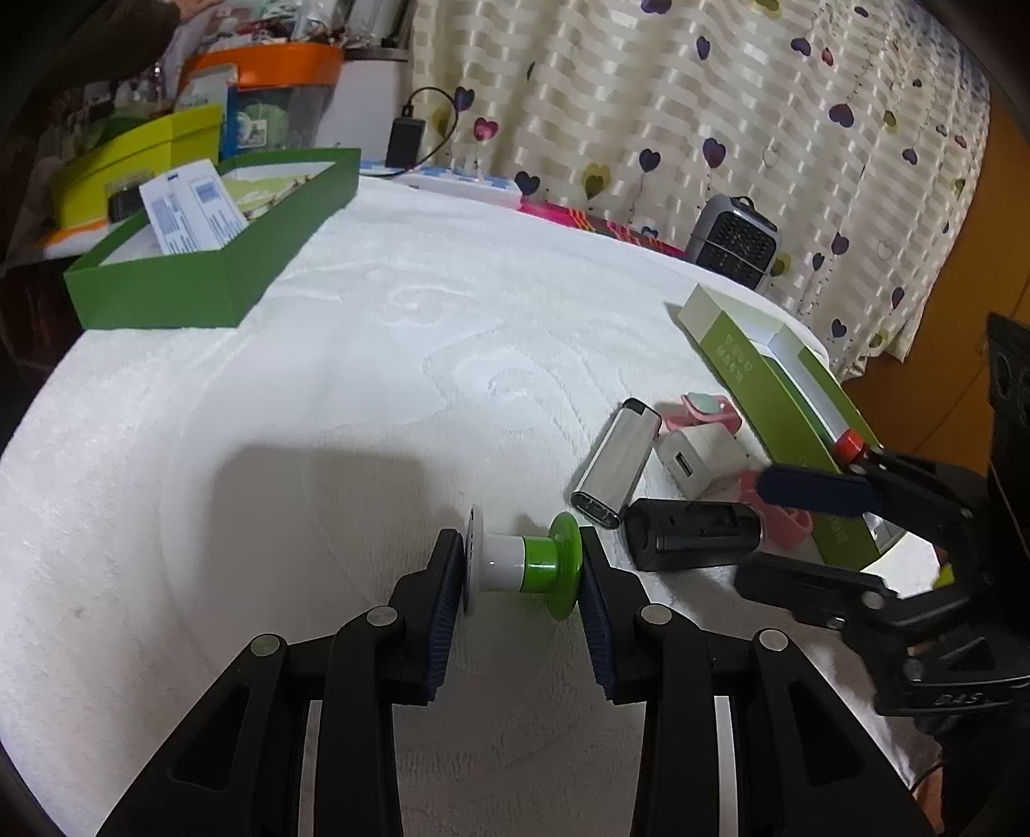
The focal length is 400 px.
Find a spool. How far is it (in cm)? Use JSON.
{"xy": [499, 562], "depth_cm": 10.1}
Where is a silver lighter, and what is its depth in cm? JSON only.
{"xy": [606, 487], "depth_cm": 15.2}
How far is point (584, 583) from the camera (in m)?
0.096
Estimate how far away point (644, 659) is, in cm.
6.7
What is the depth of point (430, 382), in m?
0.172
